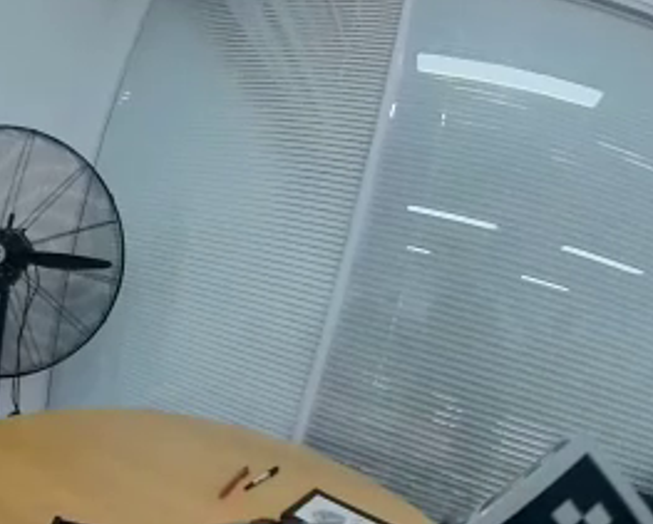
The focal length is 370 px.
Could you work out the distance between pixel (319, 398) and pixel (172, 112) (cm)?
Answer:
Approximately 116.3 cm
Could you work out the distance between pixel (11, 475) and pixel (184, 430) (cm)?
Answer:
Approximately 45.5 cm
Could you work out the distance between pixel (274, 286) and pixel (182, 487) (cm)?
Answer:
Approximately 67.2 cm
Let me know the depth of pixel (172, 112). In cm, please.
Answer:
Approximately 134.2 cm
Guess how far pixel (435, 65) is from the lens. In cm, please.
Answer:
Approximately 117.2 cm
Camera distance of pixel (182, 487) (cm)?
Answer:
Approximately 55.5 cm
